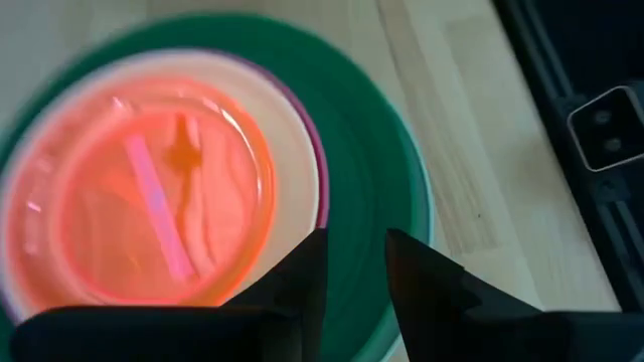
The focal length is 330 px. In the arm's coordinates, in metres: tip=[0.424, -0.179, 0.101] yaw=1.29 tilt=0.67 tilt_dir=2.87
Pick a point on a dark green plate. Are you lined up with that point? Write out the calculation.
Dark green plate: pixel (380, 192)
Spot straight below the gripper: (344, 263)
Error right in the image ≈ 0.023 m
Error up in the image ≈ 0.042 m
Image right, in the arm's axes = (cos(yaw), sin(yaw)) = (cos(1.29), sin(1.29)) = (0.277, 0.961)
Image up, in the arm's axes = (-sin(yaw), cos(yaw)) = (-0.961, 0.277)
Move = error right × image right + error up × image up = 0.023 × (0.277, 0.961) + 0.042 × (-0.961, 0.277) = (-0.034, 0.034) m
New position = tip + move = (0.424, -0.179) + (-0.034, 0.034) = (0.390, -0.145) m
Length of the move = √((-0.034)² + 0.034²) = 0.048 m
Lined up (within 0.02 m)? 0.048 ≥ 0.02, so no
